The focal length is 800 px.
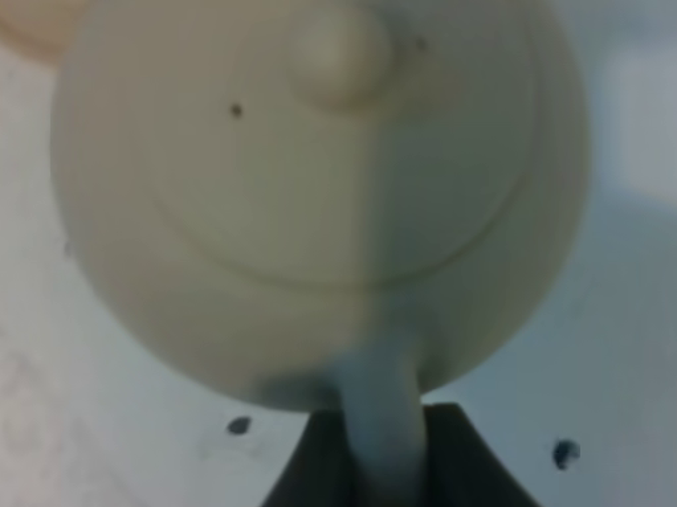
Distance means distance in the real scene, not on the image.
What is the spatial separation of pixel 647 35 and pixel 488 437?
151 millimetres

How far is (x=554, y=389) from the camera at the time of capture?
27.6 centimetres

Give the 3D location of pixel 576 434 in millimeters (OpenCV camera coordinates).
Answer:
(82, 62, 279)

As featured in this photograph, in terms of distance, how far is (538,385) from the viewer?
275 millimetres

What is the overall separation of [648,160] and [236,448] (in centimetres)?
17.1

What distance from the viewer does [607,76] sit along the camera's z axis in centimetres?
27.9

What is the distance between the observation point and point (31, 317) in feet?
0.783

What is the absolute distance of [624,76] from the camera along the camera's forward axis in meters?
0.281

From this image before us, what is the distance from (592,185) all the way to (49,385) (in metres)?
0.187

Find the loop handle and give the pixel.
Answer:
(380, 400)

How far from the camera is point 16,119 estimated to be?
0.237 meters

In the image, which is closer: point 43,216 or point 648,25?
point 43,216

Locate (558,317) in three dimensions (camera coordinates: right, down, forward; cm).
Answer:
(7.5, 2.2, 27.5)

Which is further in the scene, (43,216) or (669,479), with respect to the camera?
(669,479)

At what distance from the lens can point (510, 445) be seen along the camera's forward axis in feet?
0.895

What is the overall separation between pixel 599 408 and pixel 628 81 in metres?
0.114

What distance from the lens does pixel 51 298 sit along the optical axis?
0.240 meters

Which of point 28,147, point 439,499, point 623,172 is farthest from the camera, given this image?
point 623,172
